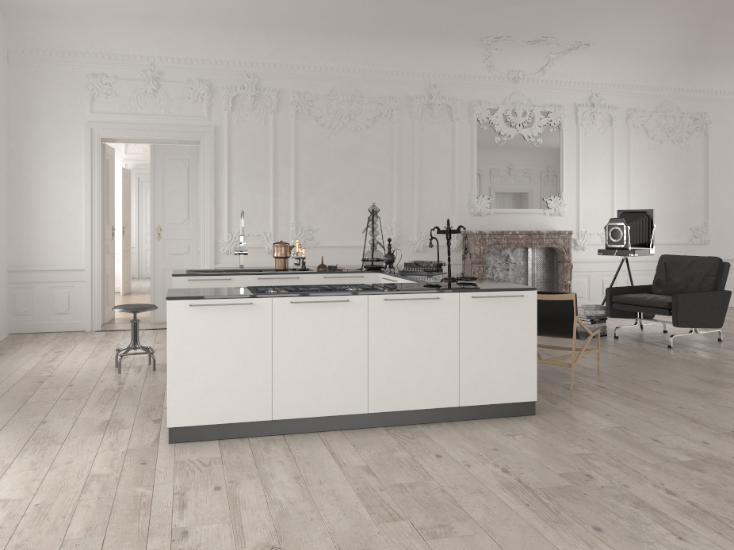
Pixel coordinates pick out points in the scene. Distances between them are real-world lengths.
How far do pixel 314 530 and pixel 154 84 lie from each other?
711 centimetres

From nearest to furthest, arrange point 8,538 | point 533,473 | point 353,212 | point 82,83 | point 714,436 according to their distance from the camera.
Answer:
point 8,538 → point 533,473 → point 714,436 → point 82,83 → point 353,212

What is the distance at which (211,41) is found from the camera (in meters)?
8.83

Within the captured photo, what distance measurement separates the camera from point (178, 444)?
4306 millimetres

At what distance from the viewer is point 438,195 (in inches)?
388

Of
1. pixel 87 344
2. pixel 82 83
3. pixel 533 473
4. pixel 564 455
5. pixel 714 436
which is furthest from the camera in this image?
pixel 82 83

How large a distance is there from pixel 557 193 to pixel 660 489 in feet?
23.9

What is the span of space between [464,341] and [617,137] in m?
7.07

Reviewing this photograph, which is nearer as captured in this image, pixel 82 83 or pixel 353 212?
pixel 82 83

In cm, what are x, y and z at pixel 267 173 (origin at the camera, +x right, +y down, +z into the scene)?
(-132, -135, 925)

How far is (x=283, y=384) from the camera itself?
4.45 m

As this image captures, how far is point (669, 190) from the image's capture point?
35.5 feet

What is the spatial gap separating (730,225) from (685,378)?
6174mm

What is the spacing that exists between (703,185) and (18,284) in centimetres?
997

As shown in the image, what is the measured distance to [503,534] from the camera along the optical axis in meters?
3.06

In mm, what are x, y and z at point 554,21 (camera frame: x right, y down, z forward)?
(2301, -3105, 8386)

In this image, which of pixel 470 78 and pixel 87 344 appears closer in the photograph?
pixel 87 344

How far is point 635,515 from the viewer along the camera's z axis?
3.24 m

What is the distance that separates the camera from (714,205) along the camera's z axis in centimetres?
1105

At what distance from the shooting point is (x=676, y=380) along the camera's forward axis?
6.01 meters

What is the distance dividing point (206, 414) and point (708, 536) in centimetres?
277

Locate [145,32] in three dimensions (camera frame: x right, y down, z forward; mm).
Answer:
(-2757, -3020, 8566)
